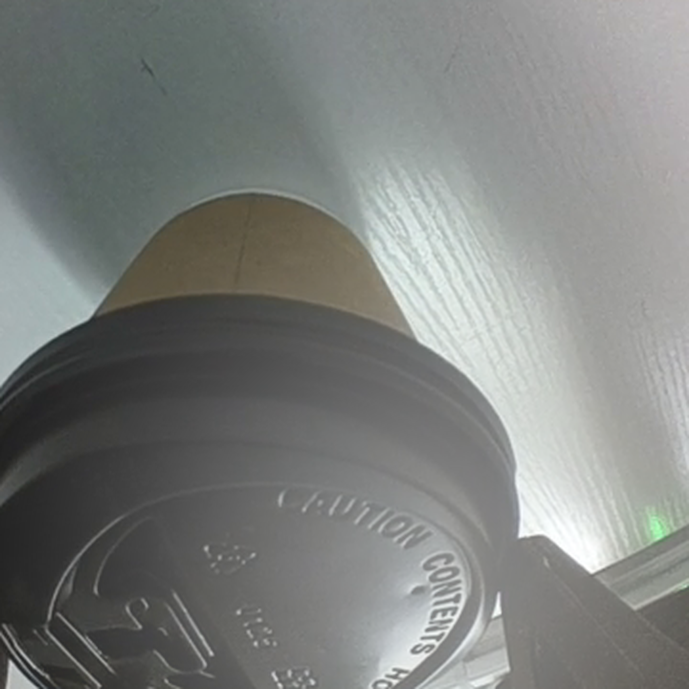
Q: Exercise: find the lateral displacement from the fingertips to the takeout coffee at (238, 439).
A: 0.2 centimetres to the left
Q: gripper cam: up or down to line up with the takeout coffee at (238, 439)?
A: Up
